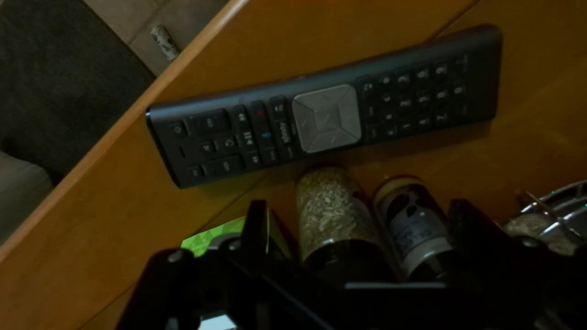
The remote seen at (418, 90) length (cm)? 18.5 centimetres
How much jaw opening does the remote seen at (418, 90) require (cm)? 4.3 centimetres
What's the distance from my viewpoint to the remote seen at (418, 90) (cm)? 17.4 centimetres
